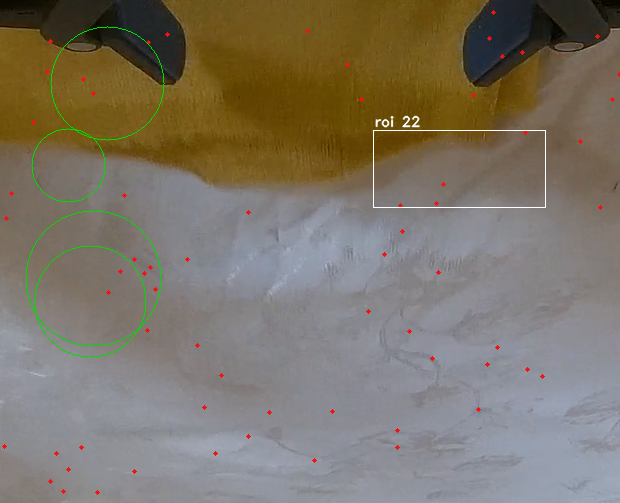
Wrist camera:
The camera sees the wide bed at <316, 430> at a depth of 13.6 in.
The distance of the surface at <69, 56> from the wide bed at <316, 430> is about 10.9 in.
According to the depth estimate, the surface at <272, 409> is 12.7 in from the camera.
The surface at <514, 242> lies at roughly 7.9 in from the camera.
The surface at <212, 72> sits 5.9 in from the camera.
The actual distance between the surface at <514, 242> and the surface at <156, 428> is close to 11.3 in.
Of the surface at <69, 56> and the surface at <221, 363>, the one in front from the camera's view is the surface at <69, 56>.
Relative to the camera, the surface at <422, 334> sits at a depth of 9.9 in.
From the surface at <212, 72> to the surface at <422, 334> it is 6.2 in.
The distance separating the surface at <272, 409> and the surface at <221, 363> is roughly 2.4 in.
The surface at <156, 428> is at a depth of 14.5 in.
